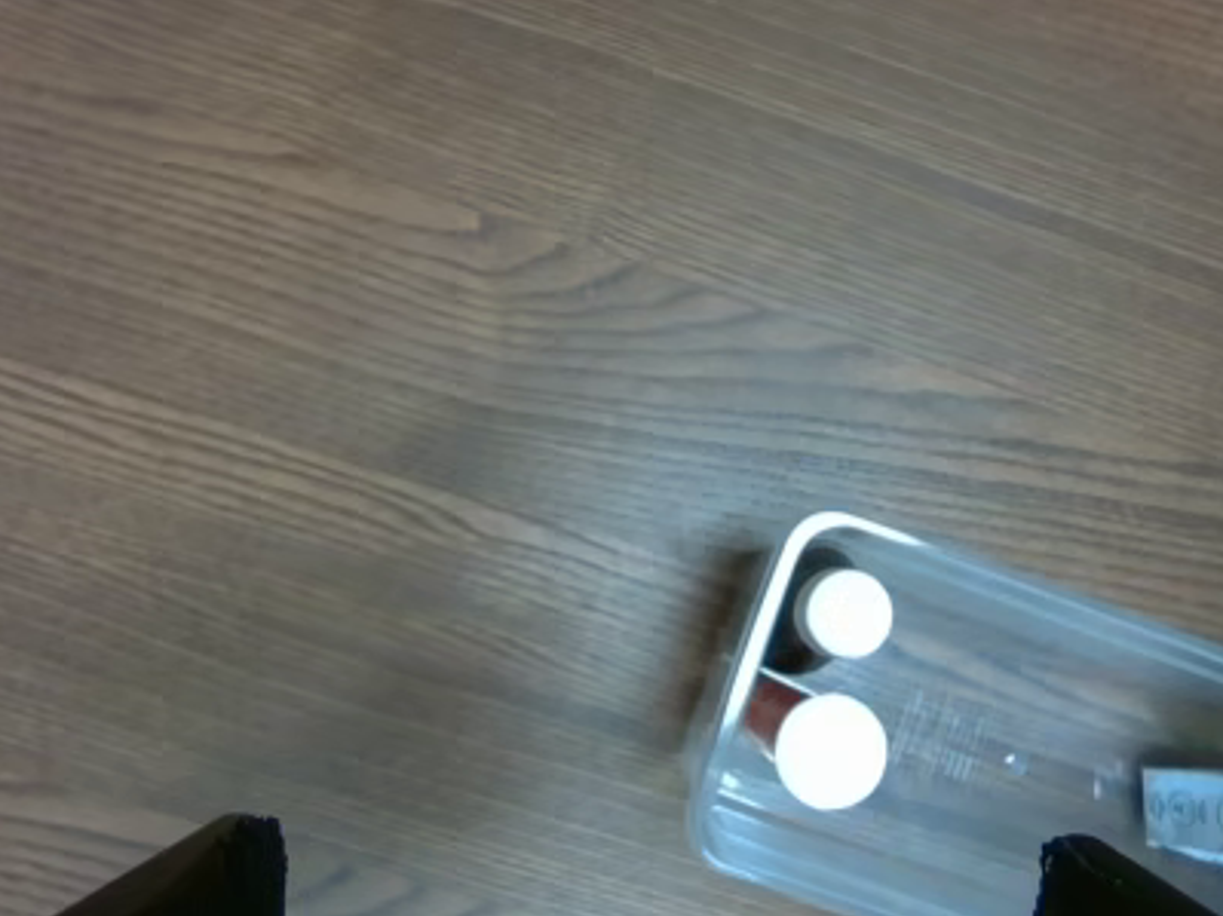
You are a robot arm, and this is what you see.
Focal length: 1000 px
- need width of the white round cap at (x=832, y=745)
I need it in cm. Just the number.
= 3
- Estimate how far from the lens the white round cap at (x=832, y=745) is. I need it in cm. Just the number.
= 30
